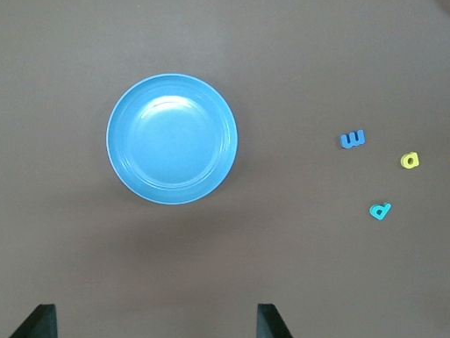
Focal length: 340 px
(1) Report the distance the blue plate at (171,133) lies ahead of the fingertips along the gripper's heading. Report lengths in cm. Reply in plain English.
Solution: The fingertips would draw even with the blue plate after a forward move of 37.6cm.
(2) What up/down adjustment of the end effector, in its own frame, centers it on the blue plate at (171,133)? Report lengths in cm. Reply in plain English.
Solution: The up/down move of the end effector in its own frame that lines it up with the blue plate at (171,133) is 10.7cm up.
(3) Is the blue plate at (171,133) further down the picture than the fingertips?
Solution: No.
